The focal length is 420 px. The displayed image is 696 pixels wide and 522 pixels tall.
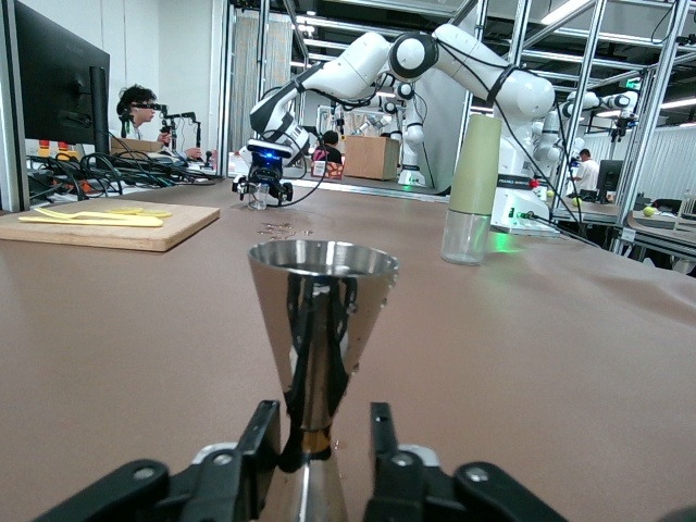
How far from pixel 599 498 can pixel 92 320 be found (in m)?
0.359

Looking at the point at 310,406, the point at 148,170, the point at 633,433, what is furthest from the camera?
the point at 148,170

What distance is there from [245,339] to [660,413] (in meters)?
0.302

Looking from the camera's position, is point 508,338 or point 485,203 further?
point 485,203

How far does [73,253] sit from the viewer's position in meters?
0.504

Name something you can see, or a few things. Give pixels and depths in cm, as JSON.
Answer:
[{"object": "steel jigger", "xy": [321, 326], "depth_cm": 11.5}]

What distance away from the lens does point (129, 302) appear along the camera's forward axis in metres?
0.377

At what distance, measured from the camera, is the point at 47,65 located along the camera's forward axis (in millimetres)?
1138

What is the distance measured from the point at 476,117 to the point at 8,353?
2.066ft

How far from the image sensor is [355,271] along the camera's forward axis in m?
0.151

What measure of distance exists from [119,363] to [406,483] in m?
0.237

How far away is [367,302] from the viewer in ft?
0.385

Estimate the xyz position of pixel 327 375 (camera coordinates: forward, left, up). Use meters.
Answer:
(0.124, 0.007, -0.032)

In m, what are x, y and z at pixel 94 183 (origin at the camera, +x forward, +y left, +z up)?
(1.050, 0.647, 0.207)

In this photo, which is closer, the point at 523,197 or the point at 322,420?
the point at 322,420

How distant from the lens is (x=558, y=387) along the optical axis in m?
0.307

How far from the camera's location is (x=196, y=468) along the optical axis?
0.377 ft

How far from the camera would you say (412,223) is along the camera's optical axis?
1.118 metres
